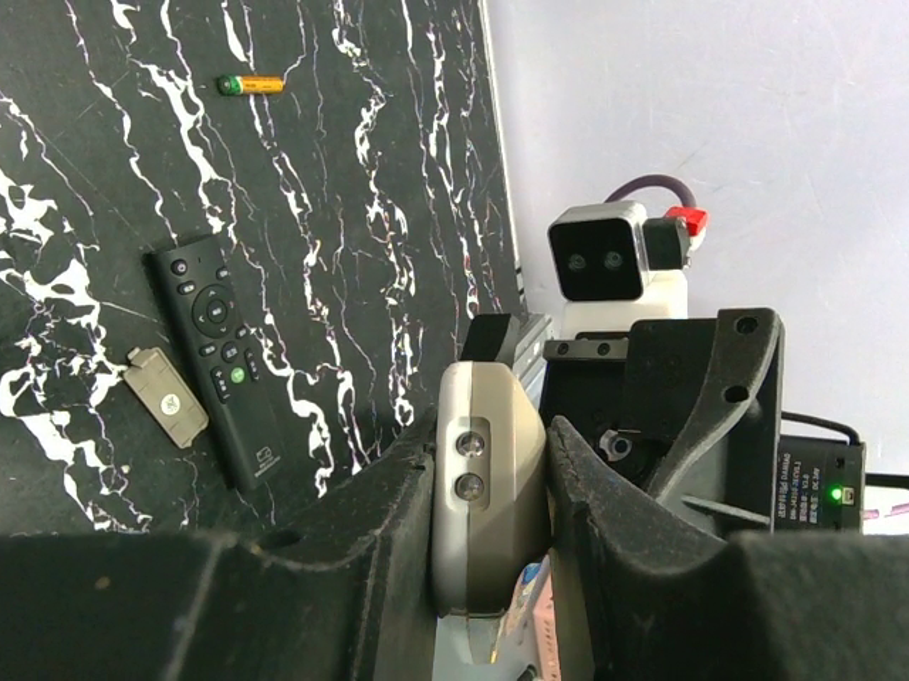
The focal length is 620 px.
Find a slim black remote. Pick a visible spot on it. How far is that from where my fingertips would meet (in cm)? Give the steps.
Where the fingertips would meet: pixel (494, 419), depth ≈ 14.9 cm
Slim black remote: pixel (220, 351), depth ≈ 34.4 cm
Forward = object depth - fingertip depth = 34.4 - 14.9 = 19.5 cm
Right of the fingertips ≈ -15.7 cm
Down from the fingertips ≈ -1.5 cm
Total distance = sqrt(forward^2 + right^2 + down^2) = sqrt(19.5^2 + (-15.7)^2 + (-1.5)^2) = 25.1 cm
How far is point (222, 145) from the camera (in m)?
0.353
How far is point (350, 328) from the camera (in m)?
0.470
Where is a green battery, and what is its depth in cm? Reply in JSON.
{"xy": [233, 84], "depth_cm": 34.8}
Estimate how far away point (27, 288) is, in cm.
26.6
